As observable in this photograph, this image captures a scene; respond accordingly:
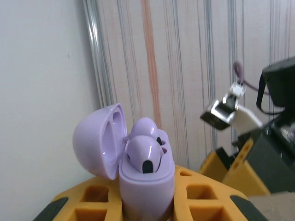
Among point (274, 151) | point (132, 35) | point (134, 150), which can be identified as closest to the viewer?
point (134, 150)

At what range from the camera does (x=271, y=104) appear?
0.590m

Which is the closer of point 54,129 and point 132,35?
point 54,129

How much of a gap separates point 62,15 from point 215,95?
0.680 meters

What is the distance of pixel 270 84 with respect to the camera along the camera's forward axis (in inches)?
10.06

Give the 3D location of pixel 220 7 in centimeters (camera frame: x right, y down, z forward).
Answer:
(24.9, -33.9, 59.0)

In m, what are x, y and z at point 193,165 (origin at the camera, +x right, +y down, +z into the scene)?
(0.201, 0.239, 0.757)

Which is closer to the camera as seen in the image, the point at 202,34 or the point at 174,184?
the point at 174,184

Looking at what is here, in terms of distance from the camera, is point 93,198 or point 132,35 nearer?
point 93,198

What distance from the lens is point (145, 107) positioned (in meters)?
0.790

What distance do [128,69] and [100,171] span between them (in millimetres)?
749

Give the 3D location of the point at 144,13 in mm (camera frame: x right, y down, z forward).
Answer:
(-6, -377, 699)

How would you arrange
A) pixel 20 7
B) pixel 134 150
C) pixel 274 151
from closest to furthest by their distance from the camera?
pixel 134 150 < pixel 274 151 < pixel 20 7

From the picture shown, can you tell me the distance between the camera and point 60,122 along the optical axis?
27.92 inches

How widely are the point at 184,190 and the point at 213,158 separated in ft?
0.842

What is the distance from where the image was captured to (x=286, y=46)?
54.2cm

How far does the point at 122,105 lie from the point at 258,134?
26.96 inches

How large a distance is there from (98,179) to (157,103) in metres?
0.695

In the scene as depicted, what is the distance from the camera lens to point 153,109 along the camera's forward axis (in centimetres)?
77.6

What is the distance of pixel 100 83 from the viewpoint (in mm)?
827

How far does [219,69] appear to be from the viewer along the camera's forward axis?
63.3 centimetres

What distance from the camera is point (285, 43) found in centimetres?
54.2

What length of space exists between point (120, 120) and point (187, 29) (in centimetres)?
65.4
